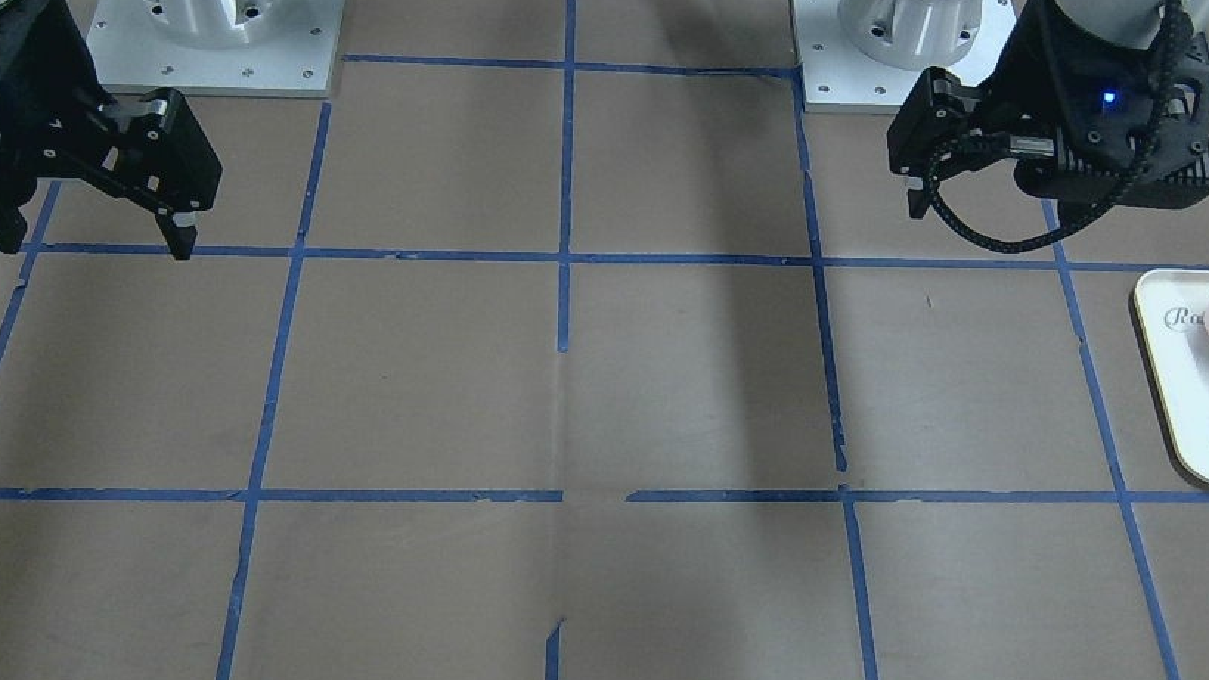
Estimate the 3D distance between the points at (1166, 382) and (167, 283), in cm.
91.3
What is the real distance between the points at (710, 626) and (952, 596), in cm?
19.9
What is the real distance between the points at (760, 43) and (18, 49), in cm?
82.6
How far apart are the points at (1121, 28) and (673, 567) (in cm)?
52.9
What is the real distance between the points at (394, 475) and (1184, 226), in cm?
79.8
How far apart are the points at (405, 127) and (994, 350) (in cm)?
61.3
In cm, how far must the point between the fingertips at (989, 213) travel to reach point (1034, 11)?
15.6
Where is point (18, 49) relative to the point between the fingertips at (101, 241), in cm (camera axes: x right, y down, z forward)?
3.9, -6.5, -13.9
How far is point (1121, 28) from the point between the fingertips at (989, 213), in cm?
18.6
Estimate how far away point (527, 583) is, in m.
0.816
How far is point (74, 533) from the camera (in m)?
0.822
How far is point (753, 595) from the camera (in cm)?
81.8
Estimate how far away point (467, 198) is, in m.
0.997
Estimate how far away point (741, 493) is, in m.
0.862
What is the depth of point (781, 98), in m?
1.085
